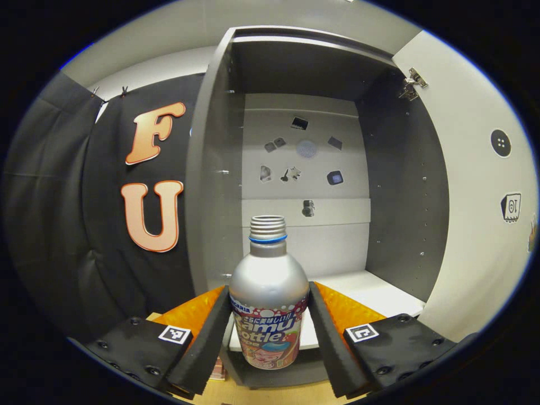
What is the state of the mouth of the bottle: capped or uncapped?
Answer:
Uncapped, with the threads exposed
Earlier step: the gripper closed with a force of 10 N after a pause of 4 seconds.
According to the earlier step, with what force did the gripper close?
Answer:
10 N
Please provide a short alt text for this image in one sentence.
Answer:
A robot gripper holds a silver bottle in front of an open grey cabinet.
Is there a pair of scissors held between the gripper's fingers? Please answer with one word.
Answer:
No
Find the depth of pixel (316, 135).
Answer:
47.9 centimetres.
